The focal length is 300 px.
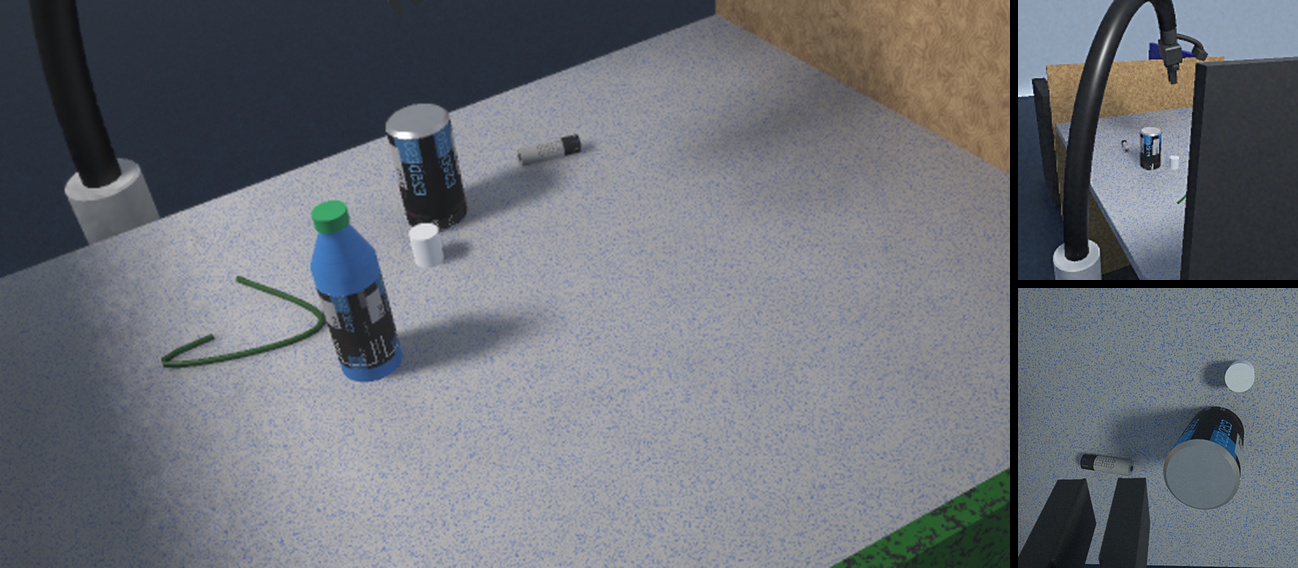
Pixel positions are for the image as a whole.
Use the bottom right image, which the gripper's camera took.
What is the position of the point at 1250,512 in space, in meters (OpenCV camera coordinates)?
(0.120, 0.109, 0.375)

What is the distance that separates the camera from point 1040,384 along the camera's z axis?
1.347ft

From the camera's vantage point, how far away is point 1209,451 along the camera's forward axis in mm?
236

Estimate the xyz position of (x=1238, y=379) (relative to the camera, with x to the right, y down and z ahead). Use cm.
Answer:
(8.2, -4.9, 29.5)

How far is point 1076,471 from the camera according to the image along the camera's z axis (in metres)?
0.439

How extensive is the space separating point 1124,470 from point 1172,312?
7.98 inches

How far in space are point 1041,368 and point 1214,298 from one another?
0.240m

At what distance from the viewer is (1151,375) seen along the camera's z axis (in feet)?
1.179

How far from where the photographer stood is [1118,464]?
39.1 centimetres

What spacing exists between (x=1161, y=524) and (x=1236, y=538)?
107 mm

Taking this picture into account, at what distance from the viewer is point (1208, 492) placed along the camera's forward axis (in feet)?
0.812

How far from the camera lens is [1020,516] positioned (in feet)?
1.650

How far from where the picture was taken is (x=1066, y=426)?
1.378 feet

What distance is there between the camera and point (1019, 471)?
47.2 centimetres

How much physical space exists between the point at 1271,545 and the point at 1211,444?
0.228 m

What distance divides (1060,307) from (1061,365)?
6.9 cm

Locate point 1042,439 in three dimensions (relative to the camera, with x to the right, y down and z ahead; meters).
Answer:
(-0.167, 0.016, 0.439)
